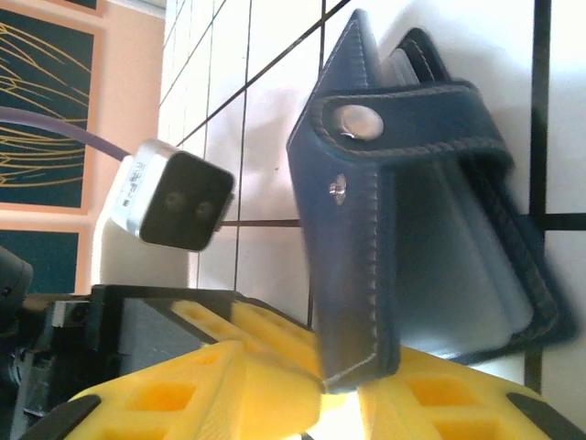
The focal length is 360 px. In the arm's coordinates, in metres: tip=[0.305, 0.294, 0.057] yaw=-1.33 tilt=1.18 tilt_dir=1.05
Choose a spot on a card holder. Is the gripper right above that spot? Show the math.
Card holder: at (428, 247)
Spot straight below the gripper: (423, 346)
Gap right in the image ≈ 0.016 m
Gap up in the image ≈ 0.029 m
Image right, in the arm's axes = (cos(yaw), sin(yaw)) = (cos(-1.33), sin(-1.33)) = (0.238, -0.971)
Image up, in the arm's axes = (-sin(yaw), cos(yaw)) = (0.971, 0.238)
Move = gap right × image right + gap up × image up = 0.016 × (0.238, -0.971) + 0.029 × (0.971, 0.238) = (0.032, -0.009) m
Target = tip + move = (0.305, 0.294) + (0.032, -0.009) = (0.337, 0.285) m
Distance to move = √(0.032² + (-0.009)²) = 0.033 m
Lined up (within 0.02 m)? 0.033 ≥ 0.02, so no
